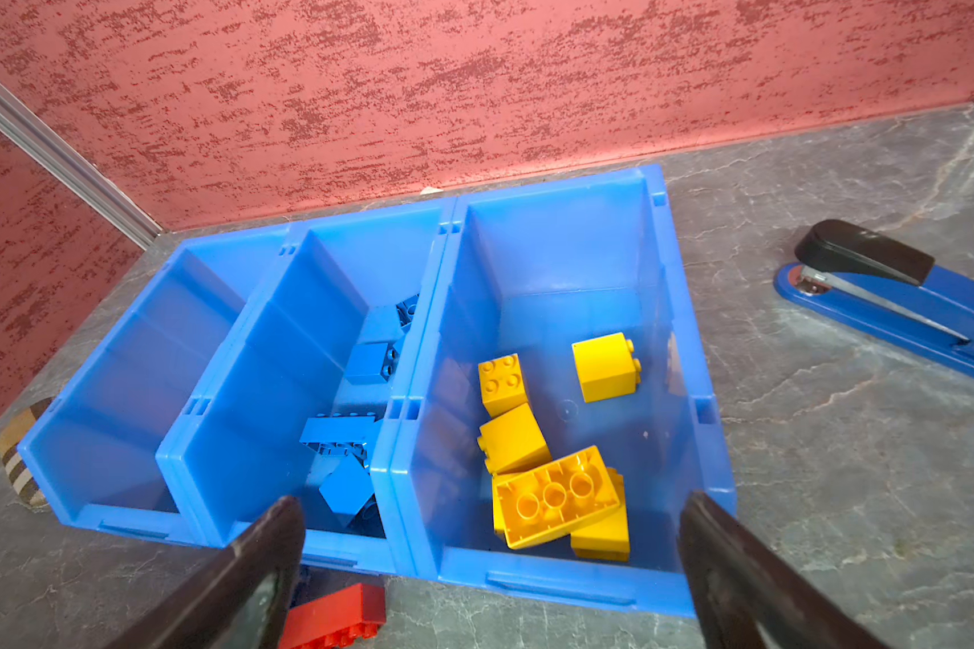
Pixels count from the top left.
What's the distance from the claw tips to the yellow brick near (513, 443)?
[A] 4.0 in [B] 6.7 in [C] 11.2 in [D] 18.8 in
[B]

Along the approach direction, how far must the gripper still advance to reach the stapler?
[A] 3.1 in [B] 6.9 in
[B]

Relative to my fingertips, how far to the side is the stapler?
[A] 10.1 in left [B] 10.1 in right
[B]

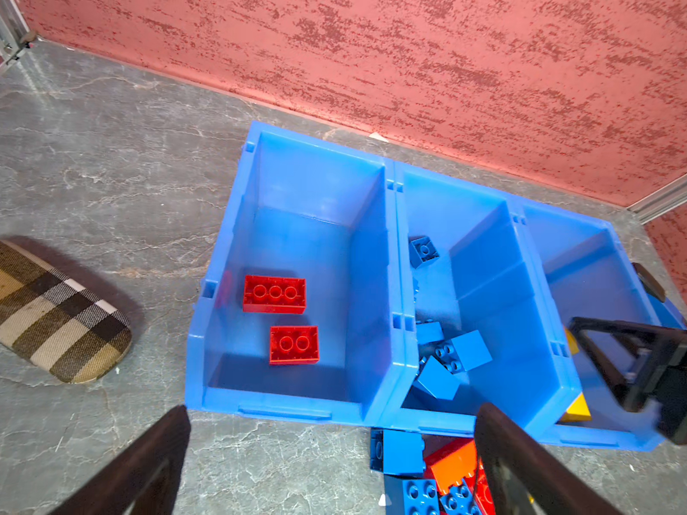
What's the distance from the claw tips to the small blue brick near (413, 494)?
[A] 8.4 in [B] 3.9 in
[A]

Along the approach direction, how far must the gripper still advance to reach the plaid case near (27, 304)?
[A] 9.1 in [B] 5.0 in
[B]

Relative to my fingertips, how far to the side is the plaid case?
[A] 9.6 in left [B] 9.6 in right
[A]

